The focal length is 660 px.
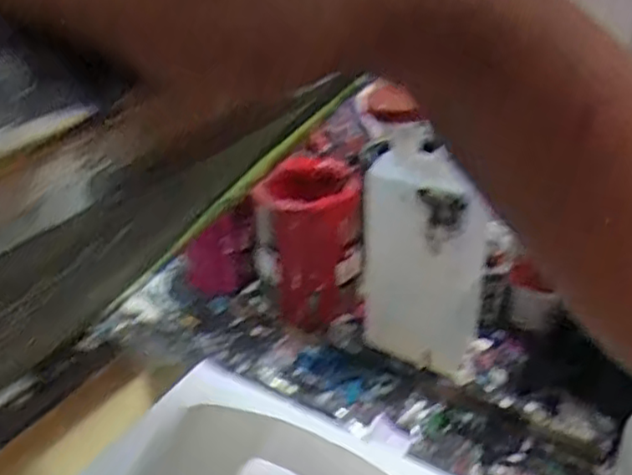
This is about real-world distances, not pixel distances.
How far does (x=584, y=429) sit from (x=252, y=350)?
330 millimetres

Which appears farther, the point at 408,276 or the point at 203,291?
the point at 203,291

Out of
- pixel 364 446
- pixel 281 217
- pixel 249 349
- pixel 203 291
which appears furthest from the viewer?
pixel 203 291

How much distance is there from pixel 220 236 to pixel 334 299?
0.15m

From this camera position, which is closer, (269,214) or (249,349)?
(269,214)

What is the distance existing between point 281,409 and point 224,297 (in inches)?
7.90

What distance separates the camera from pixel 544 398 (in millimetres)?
581

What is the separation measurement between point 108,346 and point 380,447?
12.59 inches

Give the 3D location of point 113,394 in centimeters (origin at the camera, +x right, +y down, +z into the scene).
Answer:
(-21.0, 16.2, 68.3)

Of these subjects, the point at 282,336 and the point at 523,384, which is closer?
the point at 523,384

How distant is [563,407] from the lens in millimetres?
572

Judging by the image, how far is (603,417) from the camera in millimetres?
558

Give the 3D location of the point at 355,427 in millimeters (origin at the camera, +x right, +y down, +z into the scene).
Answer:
(36, 171, 591)

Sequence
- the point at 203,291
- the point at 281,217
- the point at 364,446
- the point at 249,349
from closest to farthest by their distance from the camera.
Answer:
the point at 364,446, the point at 281,217, the point at 249,349, the point at 203,291

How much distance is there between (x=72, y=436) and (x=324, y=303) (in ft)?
0.93

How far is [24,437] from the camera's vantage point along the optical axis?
625mm

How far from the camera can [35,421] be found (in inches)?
25.11

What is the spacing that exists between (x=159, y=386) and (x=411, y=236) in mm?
316

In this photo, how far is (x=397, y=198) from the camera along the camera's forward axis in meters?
0.57

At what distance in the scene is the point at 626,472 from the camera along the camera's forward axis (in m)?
0.52

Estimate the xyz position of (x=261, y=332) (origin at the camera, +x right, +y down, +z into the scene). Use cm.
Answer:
(-5.9, 10.3, 71.4)

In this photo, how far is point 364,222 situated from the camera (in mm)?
618

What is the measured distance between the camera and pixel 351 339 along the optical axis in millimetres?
648
